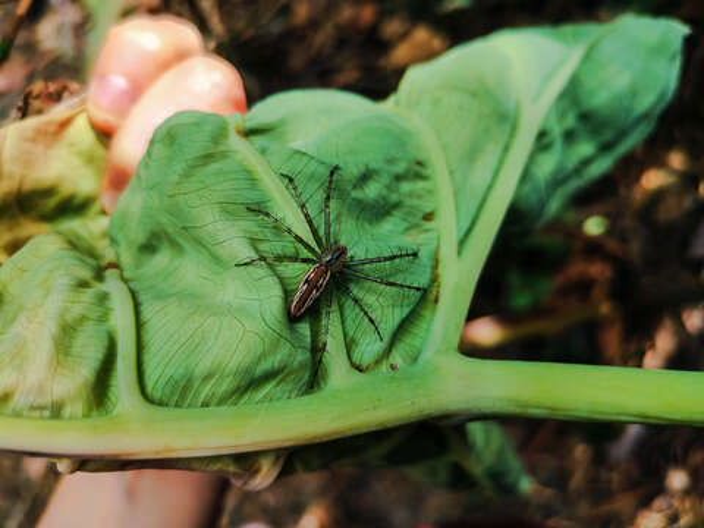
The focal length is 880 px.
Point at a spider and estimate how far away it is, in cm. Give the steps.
Position in the image: (326, 266)
Edges: (282, 175), (361, 370)
Size in the image = sqrt((361 - 282)^2 + (370 - 175)^2) = 210 px
Actual size: about 3.8 cm
Distance from the camera = focal length * actual size / size in the image = 880 * 3.8 / 210 = 15.9 cm
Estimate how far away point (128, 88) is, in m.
0.200
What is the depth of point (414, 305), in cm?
16.8
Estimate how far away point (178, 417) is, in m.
0.144
